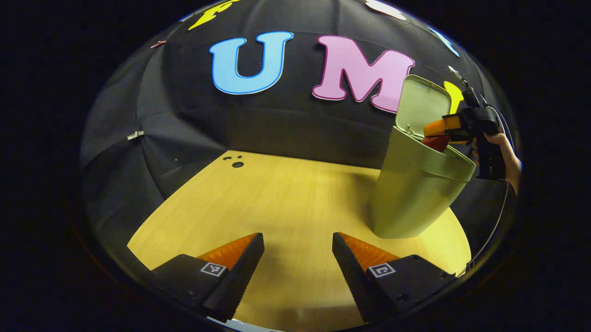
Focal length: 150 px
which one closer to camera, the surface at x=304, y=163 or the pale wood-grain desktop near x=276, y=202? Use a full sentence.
For the surface at x=304, y=163 versus the pale wood-grain desktop near x=276, y=202, closer to the camera is the pale wood-grain desktop near x=276, y=202.

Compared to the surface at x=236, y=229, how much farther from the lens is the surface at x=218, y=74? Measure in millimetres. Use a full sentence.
Seen from the camera, the surface at x=218, y=74 lies further off than the surface at x=236, y=229 by about 62 mm.

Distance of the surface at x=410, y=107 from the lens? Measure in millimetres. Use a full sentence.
The surface at x=410, y=107 has a depth from the camera of 273 mm.

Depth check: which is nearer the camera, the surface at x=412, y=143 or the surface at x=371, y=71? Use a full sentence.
Comparing the surface at x=412, y=143 with the surface at x=371, y=71, the nearer to the camera is the surface at x=412, y=143.

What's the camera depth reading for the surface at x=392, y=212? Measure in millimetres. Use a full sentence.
The camera is separated from the surface at x=392, y=212 by 273 mm.

